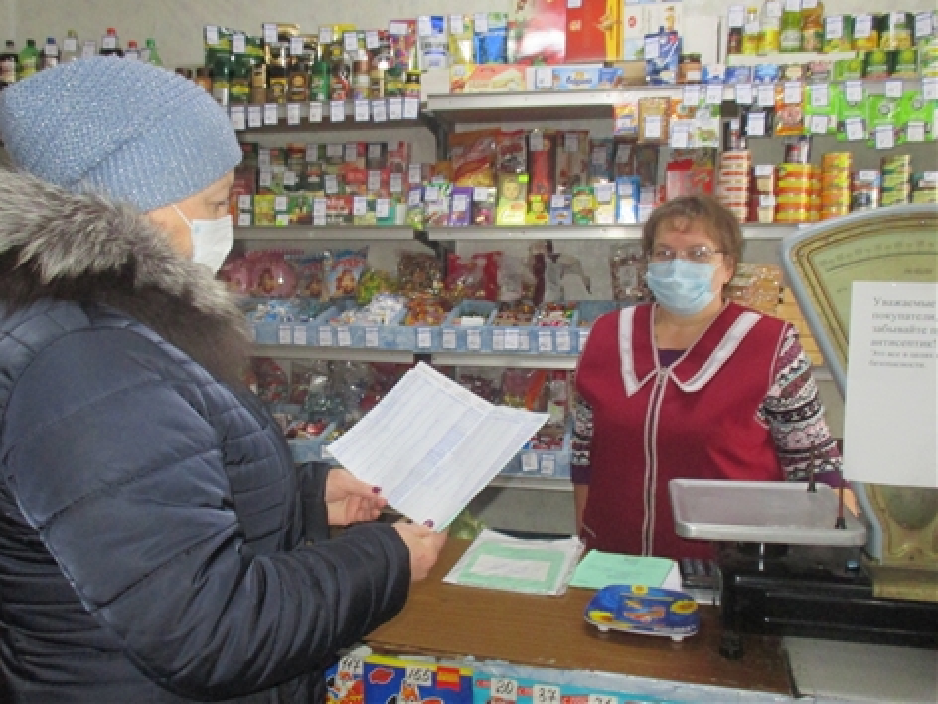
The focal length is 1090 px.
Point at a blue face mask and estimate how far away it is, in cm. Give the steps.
Location: (682, 285)
Edges: (648, 277), (714, 295)
Size in pixels = sqrt((714 - 648)**2 + (295 - 277)**2) = 68 px
Actual size ~ 12.8 cm
Depth = focal length * actual size / size in pixels = 1090 * 12.8 / 68 = 205.2 cm
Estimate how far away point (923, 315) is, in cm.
118.5
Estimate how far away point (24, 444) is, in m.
1.09
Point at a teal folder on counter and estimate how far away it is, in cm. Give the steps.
Location: (621, 569)
Edges: (573, 573), (672, 565)
Size in pixels = sqrt((672 - 573)**2 + (573 - 565)**2) = 99 px
Actual size ~ 14.2 cm
Depth = focal length * actual size / size in pixels = 1090 * 14.2 / 99 = 156.3 cm
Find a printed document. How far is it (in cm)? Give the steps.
Location: (434, 444)
Edges: (338, 462), (545, 420)
Size in pixels = sqrt((545 - 338)**2 + (462 - 420)**2) = 211 px
Actual size ~ 27.2 cm
Depth = focal length * actual size / size in pixels = 1090 * 27.2 / 211 = 140.5 cm
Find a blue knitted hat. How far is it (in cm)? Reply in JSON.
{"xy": [118, 130], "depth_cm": 125.6}
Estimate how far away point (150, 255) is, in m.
1.21
